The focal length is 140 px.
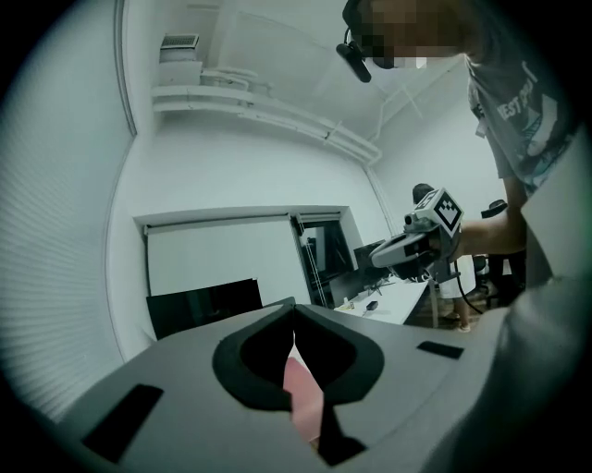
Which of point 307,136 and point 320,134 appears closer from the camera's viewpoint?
point 320,134

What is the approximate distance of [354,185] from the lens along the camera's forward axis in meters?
2.117

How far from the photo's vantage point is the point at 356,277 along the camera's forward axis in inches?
50.02

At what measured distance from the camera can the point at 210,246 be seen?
40.37 inches

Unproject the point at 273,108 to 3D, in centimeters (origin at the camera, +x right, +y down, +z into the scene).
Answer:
(-24.2, -151.5, 130.0)

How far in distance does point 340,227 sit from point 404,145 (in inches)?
84.70

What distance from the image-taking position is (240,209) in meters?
1.122

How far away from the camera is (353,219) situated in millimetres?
1730

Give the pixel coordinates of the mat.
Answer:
(302, 393)

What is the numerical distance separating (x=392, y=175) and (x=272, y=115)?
7.867 feet

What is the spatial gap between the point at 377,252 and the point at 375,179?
2.961 meters

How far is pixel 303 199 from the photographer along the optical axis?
4.738ft

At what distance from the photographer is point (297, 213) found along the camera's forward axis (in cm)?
153.9

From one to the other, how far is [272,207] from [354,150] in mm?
2014

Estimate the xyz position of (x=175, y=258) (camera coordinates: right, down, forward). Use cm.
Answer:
(-90.1, 16.9, 86.9)

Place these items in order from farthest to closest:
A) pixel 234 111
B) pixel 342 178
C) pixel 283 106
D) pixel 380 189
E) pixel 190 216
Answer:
pixel 380 189, pixel 342 178, pixel 283 106, pixel 234 111, pixel 190 216

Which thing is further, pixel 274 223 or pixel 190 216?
pixel 274 223

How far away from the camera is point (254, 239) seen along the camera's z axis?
121.5 cm
